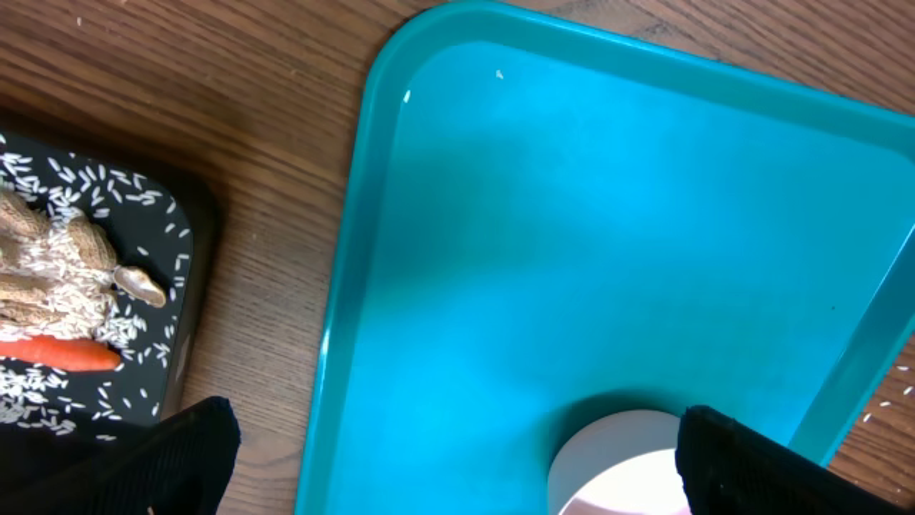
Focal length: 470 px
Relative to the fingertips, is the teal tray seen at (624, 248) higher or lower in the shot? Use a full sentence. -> The teal tray seen at (624, 248) is higher in the shot.
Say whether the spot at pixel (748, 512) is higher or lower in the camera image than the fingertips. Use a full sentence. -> The spot at pixel (748, 512) is lower in the camera image.
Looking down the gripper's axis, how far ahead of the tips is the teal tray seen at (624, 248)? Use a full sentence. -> Counting only the direction the gripper points, the teal tray seen at (624, 248) is ahead of the jaw tips by 14.6 cm.
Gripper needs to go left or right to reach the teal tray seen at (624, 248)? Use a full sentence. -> Aligning the TCP with the teal tray seen at (624, 248) requires a shift to the right.
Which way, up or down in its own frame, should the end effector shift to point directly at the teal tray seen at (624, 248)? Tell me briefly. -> The gripper should go down.
